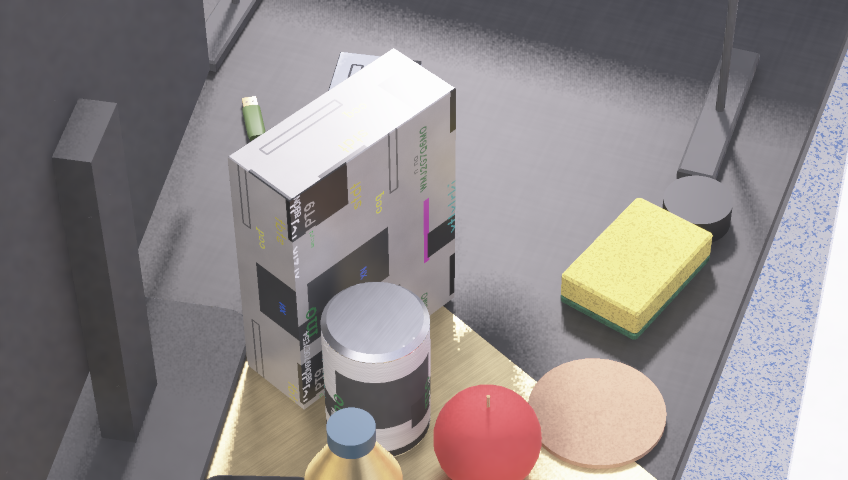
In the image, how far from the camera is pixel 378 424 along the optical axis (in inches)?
58.02

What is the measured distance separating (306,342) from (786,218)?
740mm

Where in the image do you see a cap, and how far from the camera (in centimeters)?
[700,203], 165.4 centimeters

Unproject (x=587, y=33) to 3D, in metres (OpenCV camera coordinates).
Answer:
(0.139, -0.176, 1.831)

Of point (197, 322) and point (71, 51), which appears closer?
point (71, 51)

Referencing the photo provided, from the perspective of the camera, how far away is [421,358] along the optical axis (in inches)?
57.11

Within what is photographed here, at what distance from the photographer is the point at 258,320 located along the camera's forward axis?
1514mm

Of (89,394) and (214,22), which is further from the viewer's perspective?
(214,22)

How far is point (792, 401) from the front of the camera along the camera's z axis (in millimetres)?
2260

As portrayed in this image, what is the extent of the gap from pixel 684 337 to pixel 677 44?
0.33 meters

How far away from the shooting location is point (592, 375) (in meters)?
1.55

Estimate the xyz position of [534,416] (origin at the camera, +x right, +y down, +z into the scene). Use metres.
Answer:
(0.075, 0.120, 1.464)

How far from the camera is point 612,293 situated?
5.181ft

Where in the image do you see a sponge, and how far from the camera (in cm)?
(636, 268), 159.7 cm

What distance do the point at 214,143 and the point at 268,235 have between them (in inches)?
12.53

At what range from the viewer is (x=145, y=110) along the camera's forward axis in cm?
151.4

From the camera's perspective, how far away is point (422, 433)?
1.51 metres

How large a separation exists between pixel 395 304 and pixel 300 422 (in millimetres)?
130

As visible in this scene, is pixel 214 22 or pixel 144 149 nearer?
pixel 144 149
